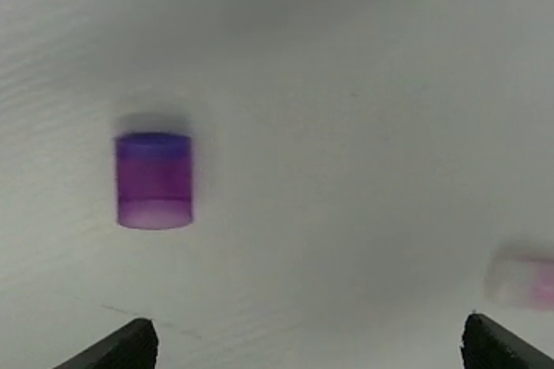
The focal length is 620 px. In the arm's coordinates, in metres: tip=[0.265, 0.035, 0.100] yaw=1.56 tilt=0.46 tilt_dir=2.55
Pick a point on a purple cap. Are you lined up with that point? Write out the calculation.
Purple cap: at (153, 161)
Where the gripper would land: (240, 182)
Error right in the image: about -0.030 m
Error up in the image: about 0.015 m
Image right, in the arm's axes = (cos(yaw), sin(yaw)) = (cos(1.56), sin(1.56)) = (0.011, 1.000)
Image up, in the arm's axes = (-sin(yaw), cos(yaw)) = (-1.000, 0.011)
Move = error right * image right + error up * image up = -0.030 * (0.011, 1.000) + 0.015 * (-1.000, 0.011) = (-0.015, -0.030) m
Target = tip + move = (0.265, 0.035) + (-0.015, -0.030) = (0.250, 0.005) m
Length of the move = sqrt((-0.015)^2 + (-0.030)^2) = 0.034 m
Lined up (within 0.02 m)? 0.034 >= 0.02, so no
